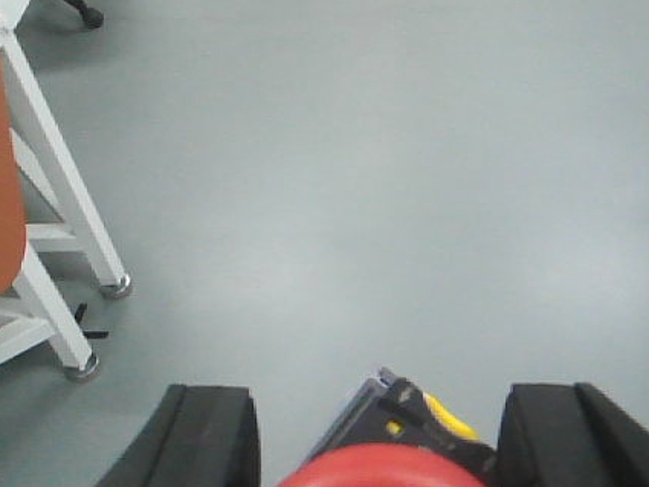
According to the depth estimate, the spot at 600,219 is 5.2 ft from the camera.
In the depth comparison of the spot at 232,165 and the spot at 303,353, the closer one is the spot at 303,353.
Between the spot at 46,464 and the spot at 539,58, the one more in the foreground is the spot at 46,464.
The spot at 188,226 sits 5.7 ft from the camera.
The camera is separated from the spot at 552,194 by 5.5 ft.
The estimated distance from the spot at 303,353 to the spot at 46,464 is 1.6 ft.
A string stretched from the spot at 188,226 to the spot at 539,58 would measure 3.4 ft.
